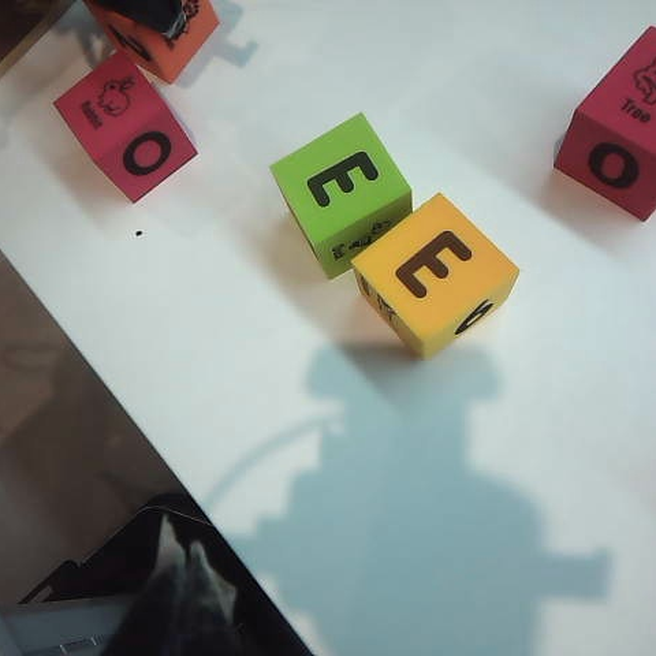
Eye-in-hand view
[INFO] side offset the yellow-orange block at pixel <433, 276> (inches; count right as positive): +3.5
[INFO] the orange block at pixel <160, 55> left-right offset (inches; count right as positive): -1.9
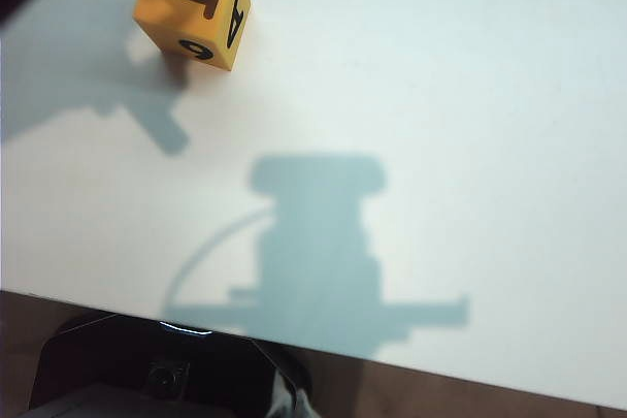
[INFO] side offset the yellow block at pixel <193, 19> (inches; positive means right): -3.1
